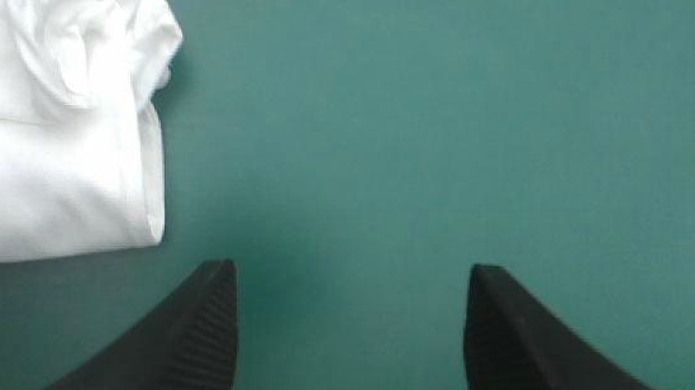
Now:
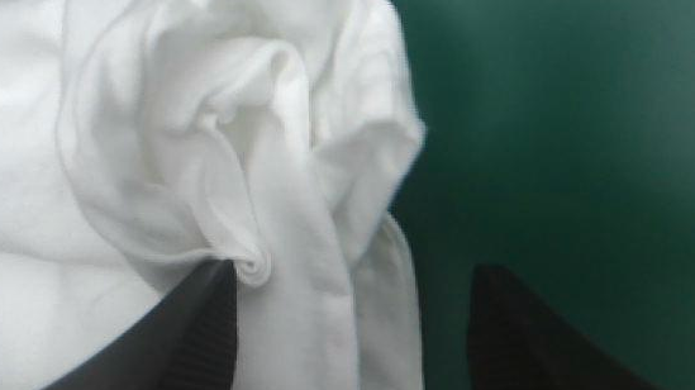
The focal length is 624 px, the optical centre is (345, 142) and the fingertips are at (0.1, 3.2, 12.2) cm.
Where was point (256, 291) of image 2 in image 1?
[84, 117]
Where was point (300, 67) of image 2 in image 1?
[121, 13]
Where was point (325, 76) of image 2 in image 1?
[132, 22]
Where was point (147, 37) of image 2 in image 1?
out of view
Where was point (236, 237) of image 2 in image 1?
[80, 85]
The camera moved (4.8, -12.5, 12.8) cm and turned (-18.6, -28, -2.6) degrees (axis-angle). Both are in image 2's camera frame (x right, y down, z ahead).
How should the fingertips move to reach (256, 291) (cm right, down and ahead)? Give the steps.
Same point in image 1: (84, 117)
Lens distortion: small
With the camera's turn undone = (84, 117) rotated by (18.6, 28, 2.6) degrees = (405, -95)
Parallax in y = -95 - 291 = -386 px
Pixels from centre = -95 - 142 = -237 px
Depth = (focal length × move down - pixels from centre × move ahead) / parallax = (624 × (-12.5) - (-237) × 12.8) / (-386) = (-7800 - (-3033.6)) / (-386) = -4766.4 / (-386) = 12.3 cm
Right of the camera = (x - centre x) × depth / focal length = (256 - 345) × 12.3 / 624 = -1.8 cm
Down from the camera = (y - centre y) × depth / focal length = (291 - 142) × 12.3 / 624 = 2.9 cm
From the fingertips = (right, down, depth) - fingertips = (-1.8, 2.9, 12.3) - (0.1, 3.2, 12.2) = (-1.9, -0.3, 0.1) cm
If I closed now, would that point be between the fingertips? yes
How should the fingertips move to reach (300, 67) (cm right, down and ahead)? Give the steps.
Same point in image 1: (121, 13)
Lens distortion: small
With the camera's turn undone = (121, 13) rotated by (18.6, 28, 2.6) degrees = (442, -217)
Parallax in y = -217 - 67 = -284 px
Pixels from centre = -217 - 142 = -359 px
Depth = (focal length × move down - pixels from centre × move ahead) / parallax = (624 × (-12.5) - (-359) × 12.8) / (-284) = (-7800 - (-4595.2)) / (-284) = -3204.8 / (-284) = 11.3 cm
Right of the camera = (x - centre x) × depth / focal length = (300 - 345) × 11.3 / 624 = -0.8 cm
Down from the camera = (y - centre y) × depth / focal length = (67 - 142) × 11.3 / 624 = -1.4 cm
From the fingertips = (right, down, depth) - fingertips = (-0.8, -1.4, 11.3) - (0.1, 3.2, 12.2) = (-0.9, -4.6, -0.9) cm
If I closed now, would that point be between the fingertips? no
